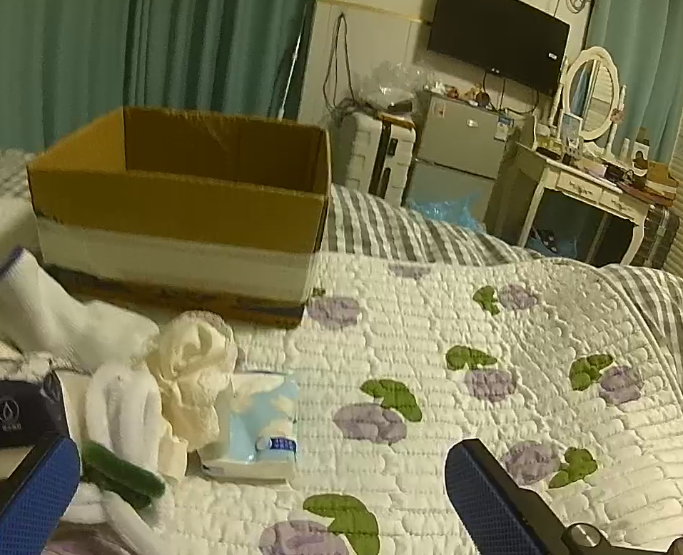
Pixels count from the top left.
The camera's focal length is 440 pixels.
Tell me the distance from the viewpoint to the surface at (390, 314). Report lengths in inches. 15.1 in.
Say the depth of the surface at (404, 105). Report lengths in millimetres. 1764 mm.
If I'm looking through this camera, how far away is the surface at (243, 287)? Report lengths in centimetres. 31.0 cm.
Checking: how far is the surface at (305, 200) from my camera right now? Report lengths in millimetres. 277 mm.
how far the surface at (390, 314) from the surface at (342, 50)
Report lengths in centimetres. 193.2 cm.
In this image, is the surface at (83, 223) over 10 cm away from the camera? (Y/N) Y.
